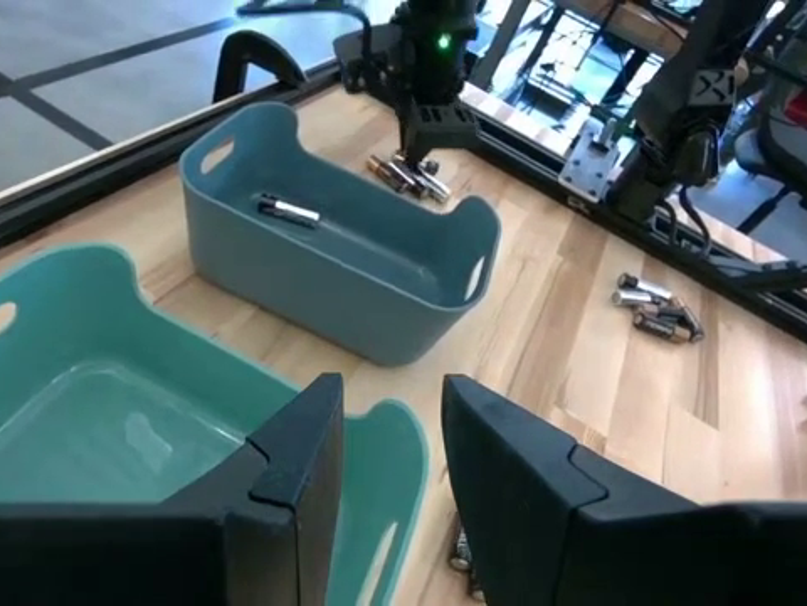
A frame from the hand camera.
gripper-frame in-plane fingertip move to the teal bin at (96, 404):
14.5 centimetres to the left; 9.3 centimetres down
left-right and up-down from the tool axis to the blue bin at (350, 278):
0.8 centimetres to the left; 3.5 centimetres down
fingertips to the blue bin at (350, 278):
20.7 centimetres
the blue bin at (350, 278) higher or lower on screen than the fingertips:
higher
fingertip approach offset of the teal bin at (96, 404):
16.0 centimetres
